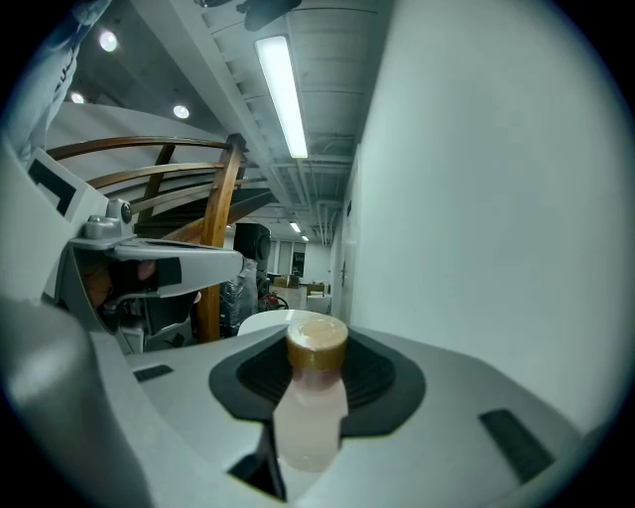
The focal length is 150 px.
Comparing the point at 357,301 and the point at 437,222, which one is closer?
the point at 437,222

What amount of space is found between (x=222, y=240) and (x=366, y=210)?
1114 millimetres

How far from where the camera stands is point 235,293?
55.11 inches

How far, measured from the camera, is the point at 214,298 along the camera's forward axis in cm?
102.7

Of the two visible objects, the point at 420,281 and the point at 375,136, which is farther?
the point at 375,136

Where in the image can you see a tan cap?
(317, 345)

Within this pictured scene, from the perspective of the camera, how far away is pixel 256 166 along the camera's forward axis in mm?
1616

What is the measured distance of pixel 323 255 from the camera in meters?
4.331

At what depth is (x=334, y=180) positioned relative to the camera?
2.024 meters

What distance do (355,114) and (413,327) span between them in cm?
159.7

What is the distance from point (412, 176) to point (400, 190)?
3.03 inches

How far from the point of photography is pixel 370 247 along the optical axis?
2.492ft

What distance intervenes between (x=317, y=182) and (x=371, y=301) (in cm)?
191.4

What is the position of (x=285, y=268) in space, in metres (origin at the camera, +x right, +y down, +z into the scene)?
(-0.970, 0.465, 4.267)

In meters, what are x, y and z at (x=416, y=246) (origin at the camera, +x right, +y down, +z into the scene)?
(0.251, -0.015, 0.346)

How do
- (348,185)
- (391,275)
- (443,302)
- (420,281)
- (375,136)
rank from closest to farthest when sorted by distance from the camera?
(443,302)
(420,281)
(391,275)
(375,136)
(348,185)

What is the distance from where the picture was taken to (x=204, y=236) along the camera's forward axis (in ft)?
3.302

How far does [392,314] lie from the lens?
441 mm
